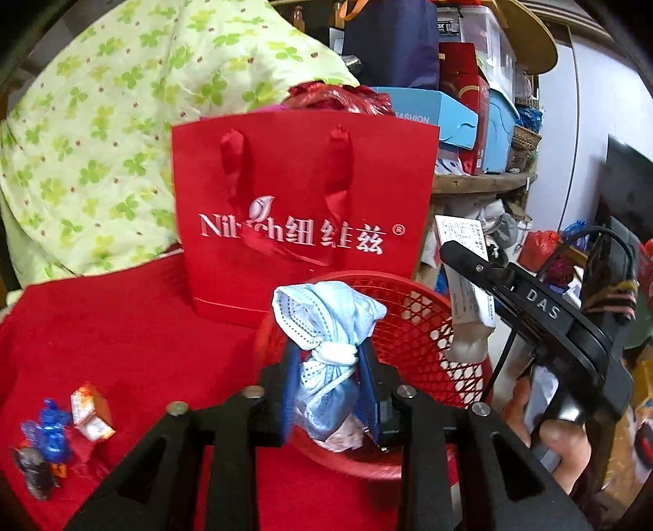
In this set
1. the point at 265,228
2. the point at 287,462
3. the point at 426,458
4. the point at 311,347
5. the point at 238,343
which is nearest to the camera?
the point at 426,458

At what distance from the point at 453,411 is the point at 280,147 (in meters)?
0.28

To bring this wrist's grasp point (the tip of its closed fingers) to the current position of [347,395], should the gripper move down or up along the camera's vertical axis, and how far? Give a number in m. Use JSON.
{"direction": "down", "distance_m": 0.022}

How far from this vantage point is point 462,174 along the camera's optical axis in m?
0.53

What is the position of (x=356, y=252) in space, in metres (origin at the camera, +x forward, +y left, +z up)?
(0.313, -0.038, 0.035)

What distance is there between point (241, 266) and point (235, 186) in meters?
0.12

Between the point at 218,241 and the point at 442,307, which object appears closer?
the point at 442,307

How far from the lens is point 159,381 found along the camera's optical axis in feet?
0.99

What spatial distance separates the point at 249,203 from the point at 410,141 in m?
0.21

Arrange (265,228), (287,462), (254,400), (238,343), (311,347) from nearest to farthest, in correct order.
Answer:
(254,400), (311,347), (287,462), (265,228), (238,343)

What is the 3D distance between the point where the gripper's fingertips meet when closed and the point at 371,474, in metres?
0.10

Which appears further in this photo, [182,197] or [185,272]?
[185,272]

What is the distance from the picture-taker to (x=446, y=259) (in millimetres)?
169

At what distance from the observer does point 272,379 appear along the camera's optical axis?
9.1cm

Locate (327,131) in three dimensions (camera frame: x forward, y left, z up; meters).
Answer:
(0.234, -0.001, 0.158)

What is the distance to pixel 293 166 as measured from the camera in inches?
10.34

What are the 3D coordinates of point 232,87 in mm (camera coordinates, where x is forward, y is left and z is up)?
(451, 233, 477)

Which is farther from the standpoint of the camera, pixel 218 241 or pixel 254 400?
pixel 218 241

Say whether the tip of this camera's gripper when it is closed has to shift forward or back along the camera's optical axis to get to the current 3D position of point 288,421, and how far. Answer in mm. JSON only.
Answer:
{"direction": "back", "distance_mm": 53}

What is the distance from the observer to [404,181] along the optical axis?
255mm

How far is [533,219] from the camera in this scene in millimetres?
1257

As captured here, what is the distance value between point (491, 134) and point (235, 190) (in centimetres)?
81.7

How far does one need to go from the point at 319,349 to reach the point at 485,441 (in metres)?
0.08

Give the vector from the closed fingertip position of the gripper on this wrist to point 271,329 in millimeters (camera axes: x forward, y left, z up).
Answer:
(93, 50, -10)

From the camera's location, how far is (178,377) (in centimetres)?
31.3

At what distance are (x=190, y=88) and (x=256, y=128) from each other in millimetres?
518

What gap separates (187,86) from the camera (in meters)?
0.46
